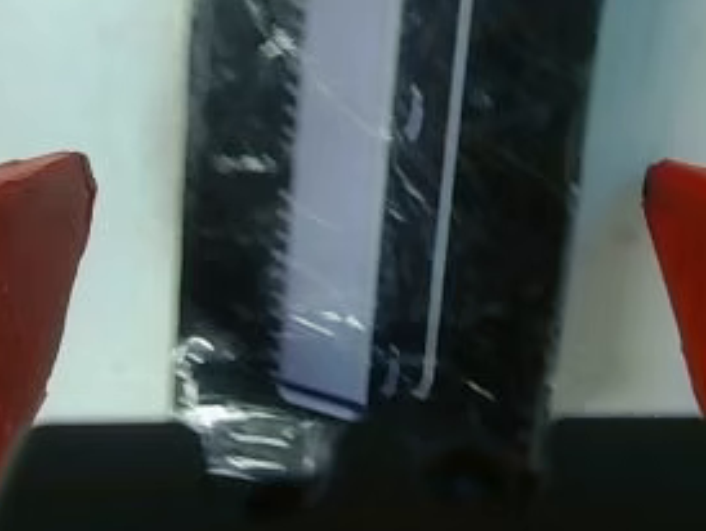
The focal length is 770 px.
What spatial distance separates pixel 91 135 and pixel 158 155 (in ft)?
0.039

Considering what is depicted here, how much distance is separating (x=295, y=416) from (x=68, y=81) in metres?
0.067

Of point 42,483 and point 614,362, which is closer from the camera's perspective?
point 42,483

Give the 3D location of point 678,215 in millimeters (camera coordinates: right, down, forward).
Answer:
(46, -7, 107)

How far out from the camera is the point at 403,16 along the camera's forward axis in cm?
9.4

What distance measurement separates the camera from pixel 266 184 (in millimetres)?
100

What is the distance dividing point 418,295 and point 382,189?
0.047 feet

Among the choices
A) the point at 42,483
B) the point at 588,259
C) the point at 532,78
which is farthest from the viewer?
the point at 588,259

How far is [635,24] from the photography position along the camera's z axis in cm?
11.6

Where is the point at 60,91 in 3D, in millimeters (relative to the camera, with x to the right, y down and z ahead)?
(-48, -29, 128)

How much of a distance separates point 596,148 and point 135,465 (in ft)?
0.296

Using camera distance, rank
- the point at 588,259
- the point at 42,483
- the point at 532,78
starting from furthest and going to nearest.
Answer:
the point at 588,259
the point at 532,78
the point at 42,483

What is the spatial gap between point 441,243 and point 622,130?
1.63 inches

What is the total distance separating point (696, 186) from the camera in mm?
104

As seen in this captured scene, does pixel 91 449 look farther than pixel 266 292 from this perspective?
No

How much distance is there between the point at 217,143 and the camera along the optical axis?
0.100 m

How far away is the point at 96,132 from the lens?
5.06 inches

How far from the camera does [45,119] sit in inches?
5.09

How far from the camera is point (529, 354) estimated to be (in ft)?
0.327

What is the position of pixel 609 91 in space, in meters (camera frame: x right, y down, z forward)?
(0.040, -0.027, 0.118)

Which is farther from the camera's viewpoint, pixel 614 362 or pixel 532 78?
pixel 614 362

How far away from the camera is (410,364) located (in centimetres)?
10.2
